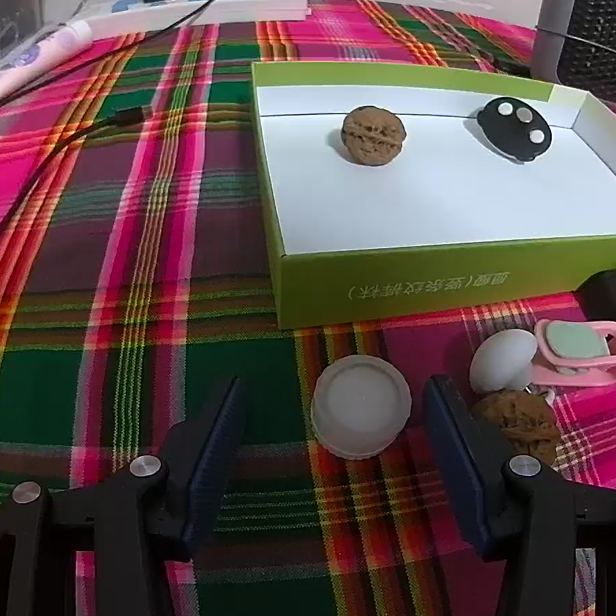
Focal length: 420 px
which way should the pink clip move sideways to be horizontally centered in the image? one word please.
Answer: Left.
I need the loose walnut at the power strip. Do I move it left or right in the picture?
Answer: Left.
In the picture, would the green box at <471, 277> be moved right or left to get to the pink clip?
Answer: Right.
Does sliding the power strip across to the white round lid bring it closer to the camera or take it farther from the camera?
Answer: Closer.
In comparison with the green box at <471, 277>, is the white round lid positioned left or right in the photo?
Answer: Left.
From the camera's view, to reach the white knob, which way must the white round lid travel horizontally?
Answer: Right.
To reach the power strip, does the black fob need to go left or right, judging by the image?
Answer: Left.
With the black fob as the fixed target, is the white knob moved down or up in the image?
Answer: Up.
